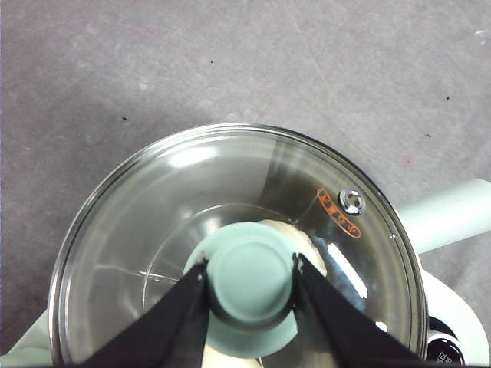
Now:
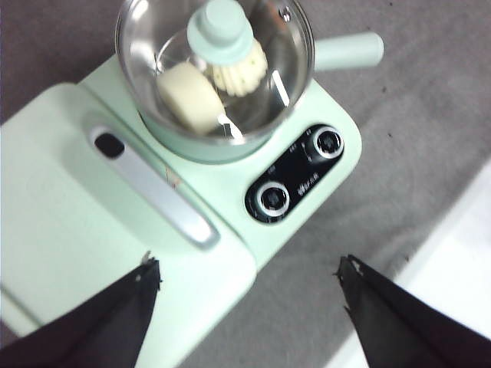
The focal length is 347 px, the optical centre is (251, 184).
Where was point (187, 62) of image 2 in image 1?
hidden
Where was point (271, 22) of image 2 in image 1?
[327, 219]
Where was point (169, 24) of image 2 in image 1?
[153, 244]
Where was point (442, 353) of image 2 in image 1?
on the gripper
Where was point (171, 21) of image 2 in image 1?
[155, 240]
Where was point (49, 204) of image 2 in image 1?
out of view
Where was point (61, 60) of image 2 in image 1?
[17, 266]
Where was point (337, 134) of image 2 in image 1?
[454, 345]
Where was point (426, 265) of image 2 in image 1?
out of view
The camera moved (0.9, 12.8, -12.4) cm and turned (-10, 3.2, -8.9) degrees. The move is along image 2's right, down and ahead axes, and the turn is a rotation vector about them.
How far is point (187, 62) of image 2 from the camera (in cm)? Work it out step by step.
In image 1: hidden, so can't triangulate
Depth by eye ≈ 29.6 cm
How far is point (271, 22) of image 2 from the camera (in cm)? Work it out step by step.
In image 1: (327, 219)
Lens distortion: small
Corrected for the turn = (327, 219) rotated by (10, -3.2, 8.9) degrees = (305, 168)
Parallax in y = 168 - 22 = 146 px
Pixels from centre = 168 - 184 = -16 px
Depth = (focal length · move down - pixels from centre · move ahead) / parallax = (347 · 12.8 - (-16) · (-12.4)) / 146 = (4441.6 - 198.4) / 146 = 4243.2 / 146 = 29.1 cm
